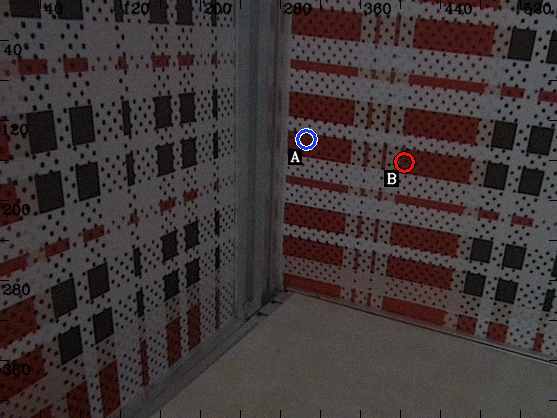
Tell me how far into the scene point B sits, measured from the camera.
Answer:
51.3 cm
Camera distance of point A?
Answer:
54.8 cm
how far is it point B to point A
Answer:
9.9 cm
